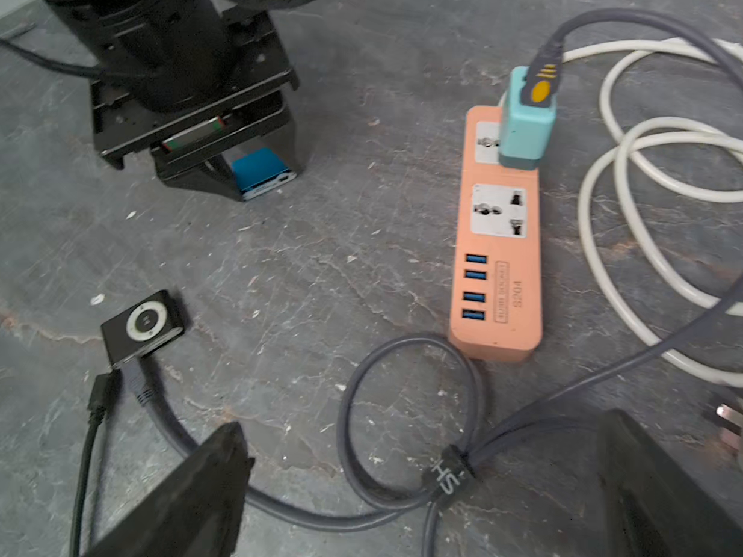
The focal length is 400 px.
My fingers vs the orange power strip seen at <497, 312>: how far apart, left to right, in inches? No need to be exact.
2 right

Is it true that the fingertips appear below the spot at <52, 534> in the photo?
No

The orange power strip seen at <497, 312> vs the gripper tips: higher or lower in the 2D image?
Higher

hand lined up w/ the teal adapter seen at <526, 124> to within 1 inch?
No

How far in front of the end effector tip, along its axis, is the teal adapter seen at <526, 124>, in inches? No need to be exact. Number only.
7

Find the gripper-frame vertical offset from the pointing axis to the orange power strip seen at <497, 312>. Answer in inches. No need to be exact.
2 down

